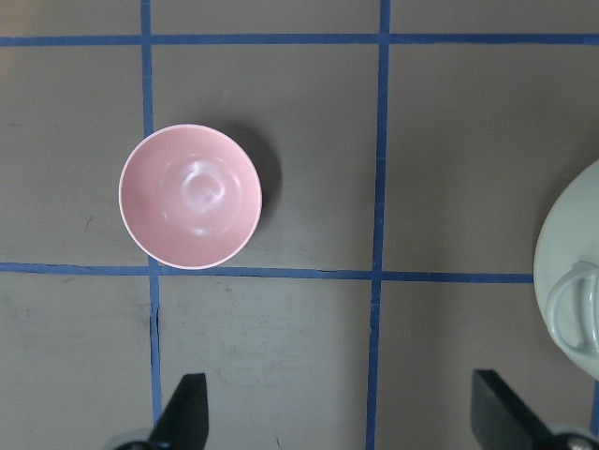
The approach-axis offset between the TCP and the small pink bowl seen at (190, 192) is 296 mm.
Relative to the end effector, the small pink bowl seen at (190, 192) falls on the left.
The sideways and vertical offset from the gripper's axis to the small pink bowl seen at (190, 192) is 130 mm left and 59 mm up.
